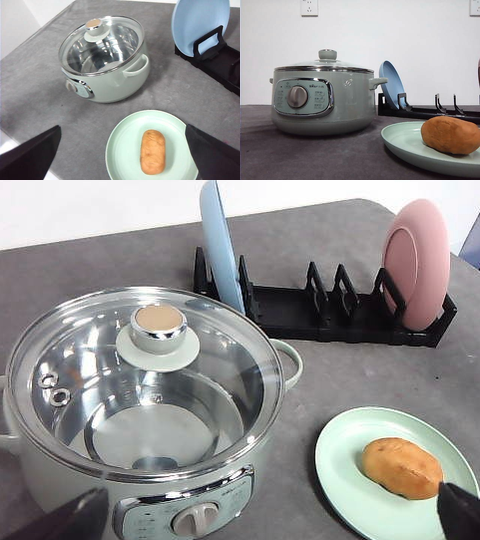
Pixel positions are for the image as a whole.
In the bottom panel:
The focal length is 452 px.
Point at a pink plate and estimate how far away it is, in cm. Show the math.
Location: (415, 260)
Edges: (416, 200), (416, 331)
Span in the image = 331 − 200 = 131 px
Actual span ≈ 19.4 cm
Depth = focal length × actual span ÷ span in the image = 452 × 19.4 ÷ 131 = 66.9 cm
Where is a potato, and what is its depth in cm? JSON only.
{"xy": [403, 466], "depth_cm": 51.2}
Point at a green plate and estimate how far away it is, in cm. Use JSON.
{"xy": [347, 479], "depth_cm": 54.4}
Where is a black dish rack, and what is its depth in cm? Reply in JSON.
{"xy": [347, 313], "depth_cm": 73.4}
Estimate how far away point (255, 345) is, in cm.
48.2
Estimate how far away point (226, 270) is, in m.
0.573
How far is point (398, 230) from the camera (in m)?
0.711
